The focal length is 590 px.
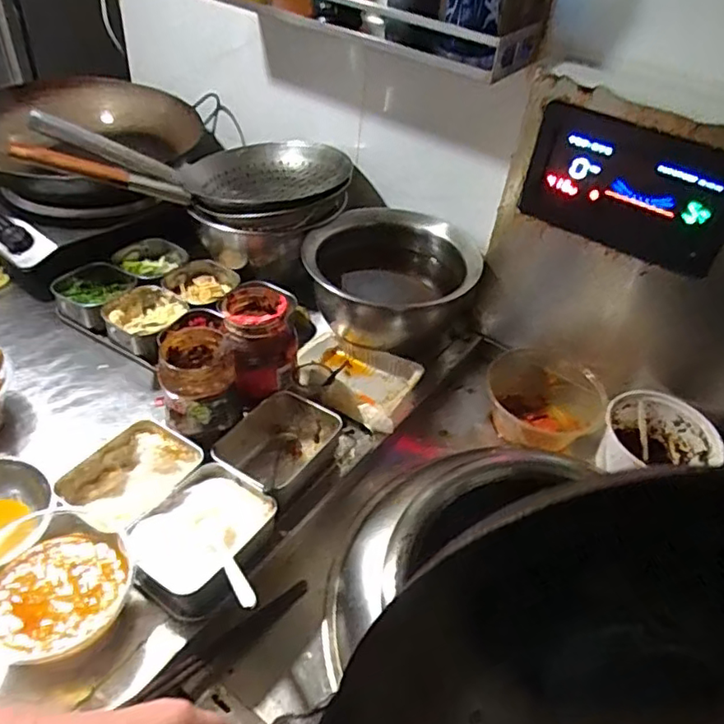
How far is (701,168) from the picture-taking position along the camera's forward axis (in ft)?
2.195

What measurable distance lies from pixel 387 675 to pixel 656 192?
0.621 meters

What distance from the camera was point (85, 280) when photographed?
899mm

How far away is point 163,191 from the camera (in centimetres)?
88.8

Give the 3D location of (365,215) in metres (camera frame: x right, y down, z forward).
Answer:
(0.006, -0.241, 0.973)

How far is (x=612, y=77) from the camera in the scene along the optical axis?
753mm

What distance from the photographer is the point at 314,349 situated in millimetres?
876

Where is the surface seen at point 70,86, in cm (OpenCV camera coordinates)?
(-57.4, -54.1, 116.7)

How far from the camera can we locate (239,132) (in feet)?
3.959

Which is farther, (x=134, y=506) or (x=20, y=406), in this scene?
(x=20, y=406)

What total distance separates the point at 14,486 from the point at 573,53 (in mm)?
845

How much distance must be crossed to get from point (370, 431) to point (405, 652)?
38.0 centimetres

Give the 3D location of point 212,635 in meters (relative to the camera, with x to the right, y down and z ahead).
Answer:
(-0.148, 0.270, 0.586)

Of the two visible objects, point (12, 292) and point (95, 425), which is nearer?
point (95, 425)

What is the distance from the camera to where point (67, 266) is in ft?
3.062

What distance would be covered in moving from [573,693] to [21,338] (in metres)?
0.830

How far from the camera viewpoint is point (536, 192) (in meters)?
0.796

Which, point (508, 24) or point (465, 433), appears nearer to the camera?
point (508, 24)

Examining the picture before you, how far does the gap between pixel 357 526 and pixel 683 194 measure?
54.9cm

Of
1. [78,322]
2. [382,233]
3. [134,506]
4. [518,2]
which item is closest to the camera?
[134,506]

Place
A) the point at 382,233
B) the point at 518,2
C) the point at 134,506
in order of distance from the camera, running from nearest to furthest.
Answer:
1. the point at 134,506
2. the point at 518,2
3. the point at 382,233

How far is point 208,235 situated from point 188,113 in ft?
1.168

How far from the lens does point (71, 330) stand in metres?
0.873
